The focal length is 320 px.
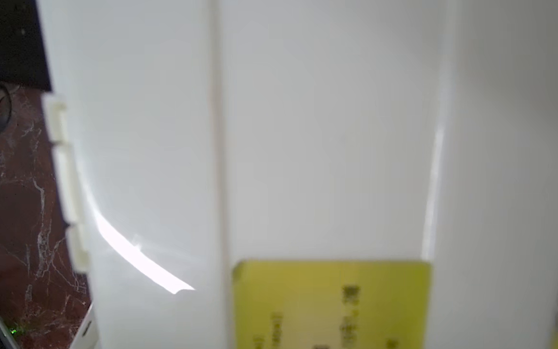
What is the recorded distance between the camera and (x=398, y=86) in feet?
0.15

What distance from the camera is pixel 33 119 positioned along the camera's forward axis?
1.227 ft

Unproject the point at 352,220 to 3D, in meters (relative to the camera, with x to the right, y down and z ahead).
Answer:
(0.011, 0.006, 0.048)

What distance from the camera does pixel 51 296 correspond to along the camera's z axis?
1.092ft

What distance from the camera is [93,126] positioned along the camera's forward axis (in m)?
0.05

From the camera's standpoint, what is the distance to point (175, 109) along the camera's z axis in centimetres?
4.6

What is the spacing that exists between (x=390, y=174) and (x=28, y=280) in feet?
1.39

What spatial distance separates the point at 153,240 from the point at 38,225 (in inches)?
15.24

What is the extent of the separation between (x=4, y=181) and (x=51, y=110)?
428 mm

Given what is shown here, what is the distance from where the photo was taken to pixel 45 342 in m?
0.33

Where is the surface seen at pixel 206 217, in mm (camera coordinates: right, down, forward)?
(-11, 6, 48)

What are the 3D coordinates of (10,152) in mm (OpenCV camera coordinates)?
(-301, -22, 378)

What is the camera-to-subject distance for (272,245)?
48 millimetres

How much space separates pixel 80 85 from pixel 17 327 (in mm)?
421

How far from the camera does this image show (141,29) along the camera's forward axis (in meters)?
0.04

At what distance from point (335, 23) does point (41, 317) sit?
0.42 m

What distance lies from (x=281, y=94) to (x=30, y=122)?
1.415ft

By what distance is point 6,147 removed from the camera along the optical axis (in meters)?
0.38
